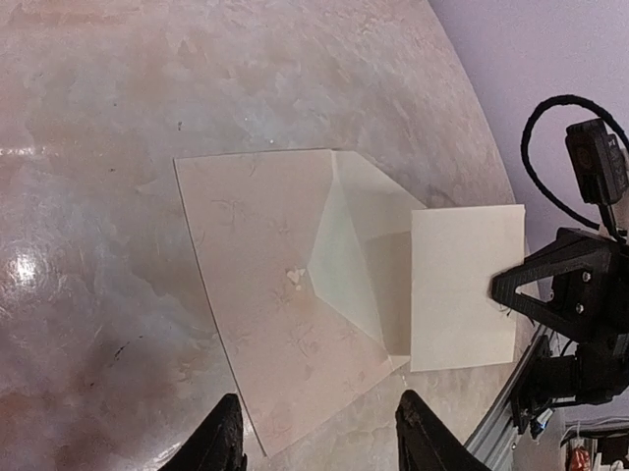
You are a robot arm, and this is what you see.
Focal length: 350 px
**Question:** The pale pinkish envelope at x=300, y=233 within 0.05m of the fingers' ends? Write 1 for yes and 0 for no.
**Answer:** 0

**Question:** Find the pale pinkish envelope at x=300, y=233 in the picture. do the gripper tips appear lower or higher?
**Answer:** lower

